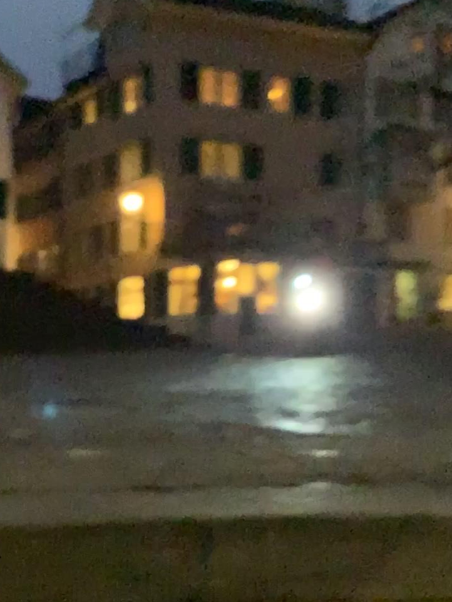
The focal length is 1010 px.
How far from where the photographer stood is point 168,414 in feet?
12.0

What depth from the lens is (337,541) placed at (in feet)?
5.93

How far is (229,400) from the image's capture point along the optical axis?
4092 mm

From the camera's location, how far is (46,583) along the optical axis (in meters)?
1.64

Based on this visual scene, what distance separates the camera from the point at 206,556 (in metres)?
1.75

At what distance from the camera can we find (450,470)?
2220 mm

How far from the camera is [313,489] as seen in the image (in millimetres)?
1878

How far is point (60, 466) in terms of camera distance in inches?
88.2
